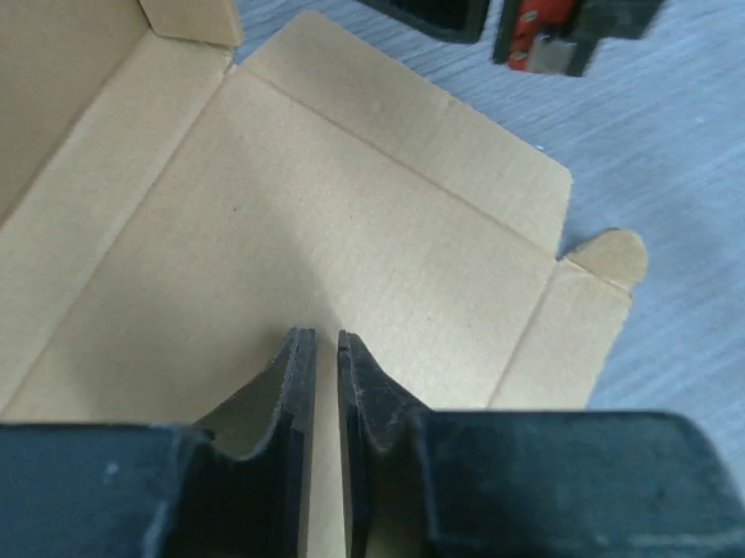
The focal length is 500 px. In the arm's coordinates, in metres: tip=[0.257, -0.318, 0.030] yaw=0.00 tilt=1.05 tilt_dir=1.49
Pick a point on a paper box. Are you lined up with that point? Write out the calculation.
Paper box: at (149, 204)
Spot straight below the gripper: (320, 346)
Offset right in the image ≈ -0.055 m
Offset up in the image ≈ 0.045 m
Image right, in the arm's axes = (cos(yaw), sin(yaw)) = (cos(0.00), sin(0.00)) = (1.000, 0.000)
Image up, in the arm's axes = (-sin(yaw), cos(yaw)) = (0.000, 1.000)
Move = offset right × image right + offset up × image up = -0.055 × (1.000, 0.000) + 0.045 × (0.000, 1.000) = (-0.055, 0.045) m
Target = tip + move = (0.257, -0.318) + (-0.055, 0.045) = (0.202, -0.273) m
Length of the move = √((-0.055)² + 0.045²) = 0.071 m
Lined up (within 0.02 m)? 0.071 ≥ 0.02, so no
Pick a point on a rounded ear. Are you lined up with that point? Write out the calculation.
Rounded ear: at (615, 255)
Spot straight below the gripper: (320, 346)
Offset right in the image ≈ 0.108 m
Offset up in the image ≈ 0.034 m
Image right, in the arm's axes = (cos(yaw), sin(yaw)) = (cos(0.00), sin(0.00)) = (1.000, 0.000)
Image up, in the arm's axes = (-sin(yaw), cos(yaw)) = (0.000, 1.000)
Move = offset right × image right + offset up × image up = 0.108 × (1.000, 0.000) + 0.034 × (0.000, 1.000) = (0.108, 0.034) m
Target = tip + move = (0.257, -0.318) + (0.108, 0.034) = (0.365, -0.284) m
Length of the move = √(0.108² + 0.034²) = 0.113 m
Lined up (within 0.02 m)? 0.113 ≥ 0.02, so no
